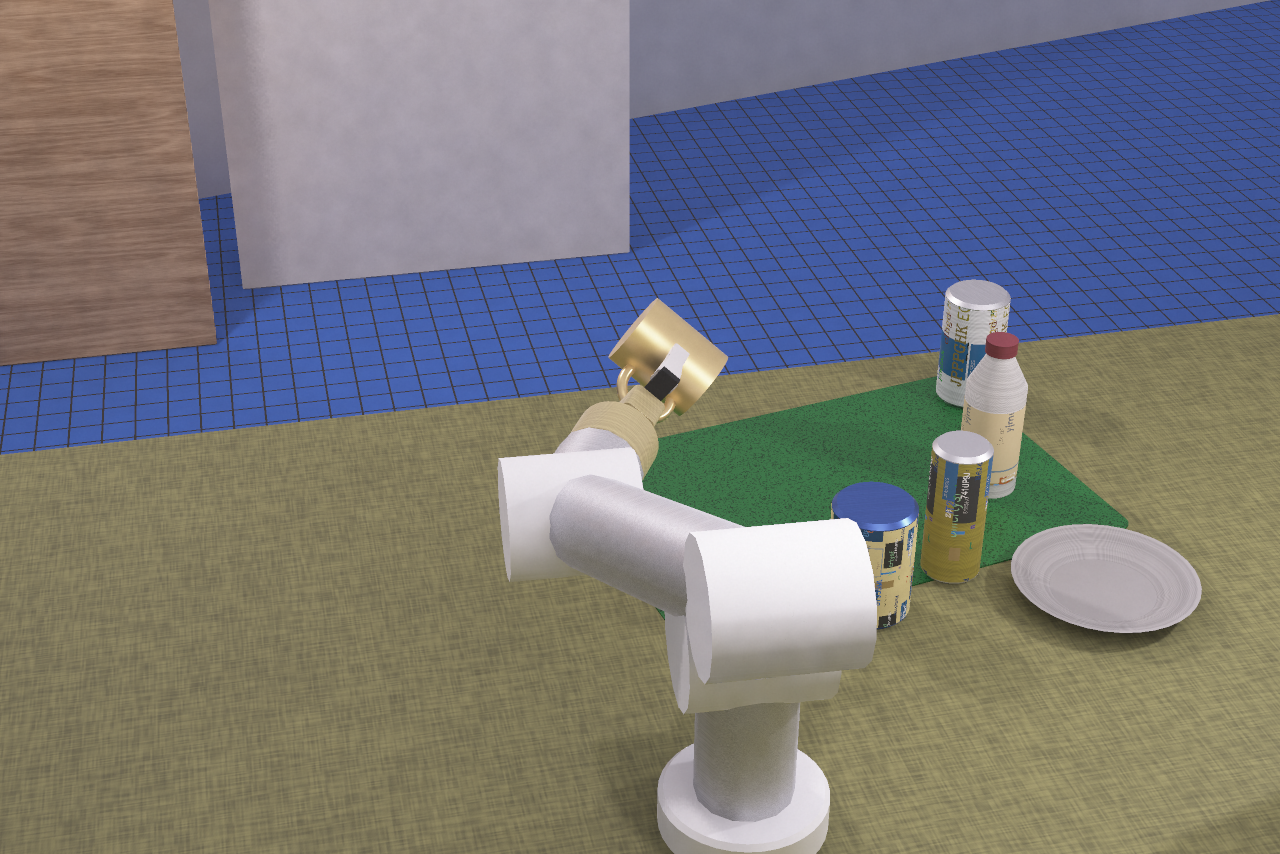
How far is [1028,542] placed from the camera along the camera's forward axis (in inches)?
65.00

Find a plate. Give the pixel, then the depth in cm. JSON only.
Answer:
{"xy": [1106, 578], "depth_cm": 162.8}

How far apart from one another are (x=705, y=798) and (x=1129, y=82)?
359.6 cm

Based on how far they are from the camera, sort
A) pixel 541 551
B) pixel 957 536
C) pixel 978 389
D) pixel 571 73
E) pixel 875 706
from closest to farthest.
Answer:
pixel 541 551 → pixel 875 706 → pixel 957 536 → pixel 978 389 → pixel 571 73

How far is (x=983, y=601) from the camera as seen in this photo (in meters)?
1.607

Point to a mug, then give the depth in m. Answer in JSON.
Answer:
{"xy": [655, 347], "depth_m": 1.602}

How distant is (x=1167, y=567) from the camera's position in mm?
1628

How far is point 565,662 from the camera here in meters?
1.530

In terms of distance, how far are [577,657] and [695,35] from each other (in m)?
2.967

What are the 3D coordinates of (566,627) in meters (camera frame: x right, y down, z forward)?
(-0.064, 0.174, 1.571)

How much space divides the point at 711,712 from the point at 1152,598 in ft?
1.702

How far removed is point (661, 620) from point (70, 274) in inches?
76.80

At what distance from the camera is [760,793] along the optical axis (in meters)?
1.303

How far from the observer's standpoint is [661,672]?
1.519 m

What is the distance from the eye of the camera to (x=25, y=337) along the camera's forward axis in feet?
10.583

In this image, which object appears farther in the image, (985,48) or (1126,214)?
(985,48)

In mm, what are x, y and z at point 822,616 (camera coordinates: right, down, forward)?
(114, 119, 1134)

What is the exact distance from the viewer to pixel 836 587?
3.728 feet

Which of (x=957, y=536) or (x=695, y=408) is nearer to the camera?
(x=957, y=536)
